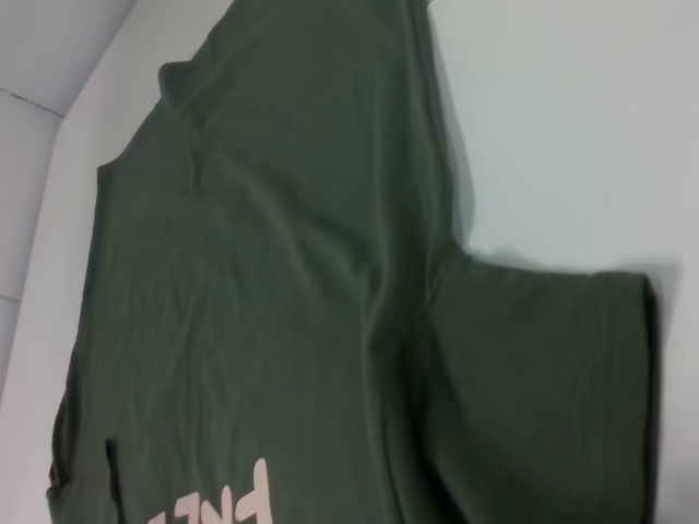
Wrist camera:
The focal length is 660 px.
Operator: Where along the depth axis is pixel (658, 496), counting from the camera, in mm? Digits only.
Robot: 202
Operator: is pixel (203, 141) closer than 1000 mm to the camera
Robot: Yes.
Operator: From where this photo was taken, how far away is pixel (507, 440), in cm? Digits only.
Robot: 24.5
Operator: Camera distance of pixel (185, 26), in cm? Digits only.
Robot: 78.1
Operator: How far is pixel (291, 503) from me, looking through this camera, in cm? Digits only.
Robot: 33.8
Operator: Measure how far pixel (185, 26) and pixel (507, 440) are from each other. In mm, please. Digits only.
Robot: 686
